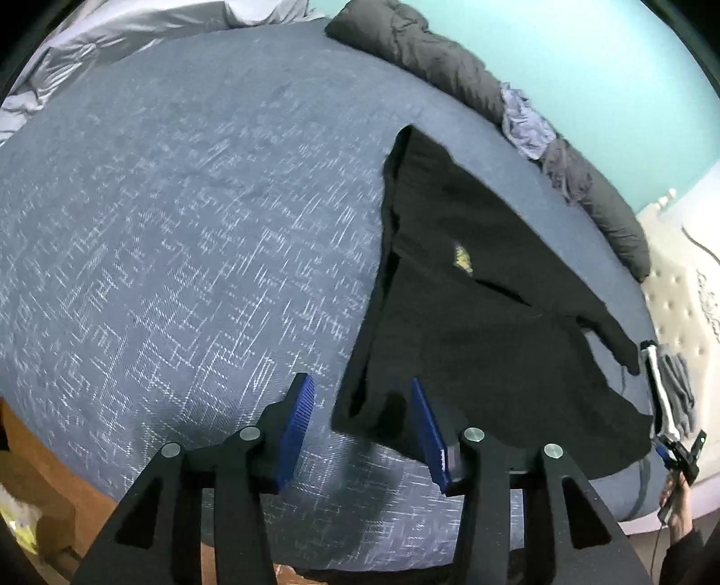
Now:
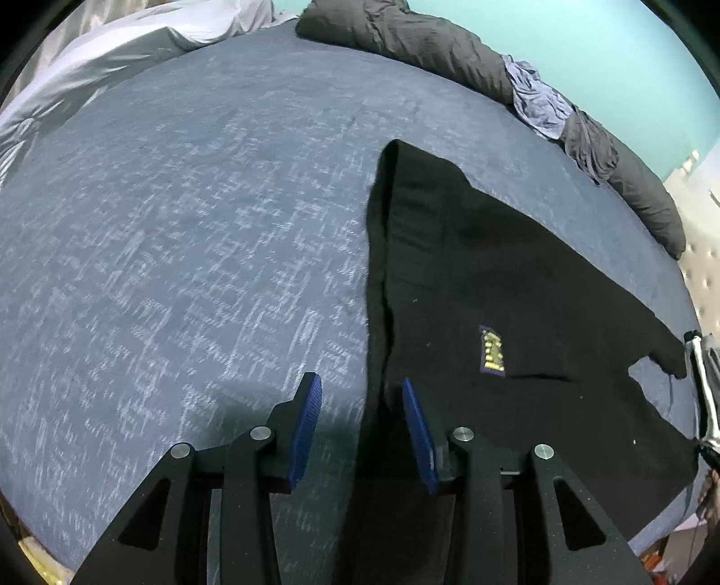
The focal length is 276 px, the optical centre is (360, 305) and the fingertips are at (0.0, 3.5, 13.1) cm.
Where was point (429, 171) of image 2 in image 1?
[427, 150]
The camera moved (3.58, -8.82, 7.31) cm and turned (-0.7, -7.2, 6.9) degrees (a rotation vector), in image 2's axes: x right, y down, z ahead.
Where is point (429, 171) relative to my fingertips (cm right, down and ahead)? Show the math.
Match in image 1: (427, 150)
Lens distortion: too large to triangulate
Estimated depth ~ 18.6 cm
Right of the camera ~ 5.2 cm
Down from the camera ~ -10.1 cm
From the fingertips = (right, down, depth) - fingertips = (5.2, -10.1, 18.6) - (0.0, 3.5, 13.1) = (5.2, -13.6, 5.5) cm
Between the fingers? no
